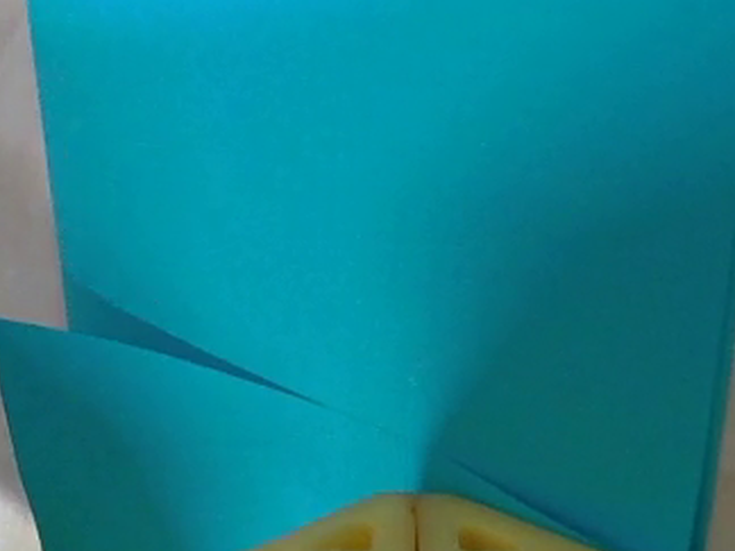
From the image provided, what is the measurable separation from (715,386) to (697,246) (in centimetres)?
1.1

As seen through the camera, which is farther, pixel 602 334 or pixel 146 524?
pixel 146 524

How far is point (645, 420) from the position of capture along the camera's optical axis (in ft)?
0.243

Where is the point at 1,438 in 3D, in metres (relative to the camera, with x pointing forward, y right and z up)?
(0.176, -0.070, -0.031)

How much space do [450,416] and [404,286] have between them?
0.014 metres

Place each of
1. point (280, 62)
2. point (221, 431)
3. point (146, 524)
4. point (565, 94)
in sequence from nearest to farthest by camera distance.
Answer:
point (565, 94), point (280, 62), point (221, 431), point (146, 524)

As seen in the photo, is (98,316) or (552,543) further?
(98,316)

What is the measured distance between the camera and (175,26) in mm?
106

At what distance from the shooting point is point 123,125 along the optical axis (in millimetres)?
119

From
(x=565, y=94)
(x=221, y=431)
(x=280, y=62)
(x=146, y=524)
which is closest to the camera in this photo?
(x=565, y=94)

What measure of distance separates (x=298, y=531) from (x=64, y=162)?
0.073 m

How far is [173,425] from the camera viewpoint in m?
0.127

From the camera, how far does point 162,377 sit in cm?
12.7

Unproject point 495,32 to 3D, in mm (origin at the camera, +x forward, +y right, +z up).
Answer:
(75, 11, 21)

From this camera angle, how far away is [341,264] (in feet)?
0.316

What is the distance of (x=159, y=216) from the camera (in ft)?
0.390

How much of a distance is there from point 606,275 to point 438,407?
2.5cm

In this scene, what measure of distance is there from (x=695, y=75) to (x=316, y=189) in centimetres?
4.5

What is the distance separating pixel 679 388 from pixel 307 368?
1.81 inches

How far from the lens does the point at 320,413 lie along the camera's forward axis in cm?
10.4

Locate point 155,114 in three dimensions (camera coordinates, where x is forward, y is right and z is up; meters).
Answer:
(0.114, -0.027, 0.021)

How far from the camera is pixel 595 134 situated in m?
0.070

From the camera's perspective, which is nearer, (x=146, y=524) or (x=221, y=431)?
(x=221, y=431)
